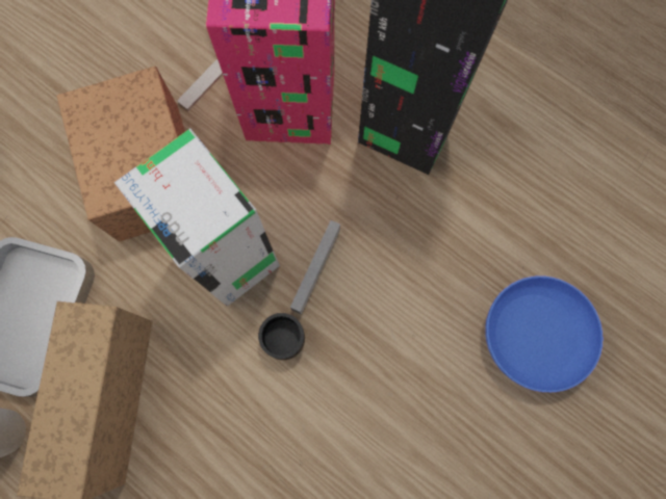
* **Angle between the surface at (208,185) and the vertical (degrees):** 90
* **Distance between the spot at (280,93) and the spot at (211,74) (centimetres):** 12.1
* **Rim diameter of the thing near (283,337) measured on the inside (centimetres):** 2.8
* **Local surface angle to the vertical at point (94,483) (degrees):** 0
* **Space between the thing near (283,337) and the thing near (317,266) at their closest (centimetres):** 0.5
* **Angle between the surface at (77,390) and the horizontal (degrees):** 0
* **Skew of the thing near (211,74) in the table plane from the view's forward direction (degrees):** 40
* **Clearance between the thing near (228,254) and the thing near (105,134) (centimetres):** 0.8
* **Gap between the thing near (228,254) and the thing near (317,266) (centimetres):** 2.3
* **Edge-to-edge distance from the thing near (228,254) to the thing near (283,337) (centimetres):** 3.0
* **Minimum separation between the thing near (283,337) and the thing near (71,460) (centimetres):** 8.5
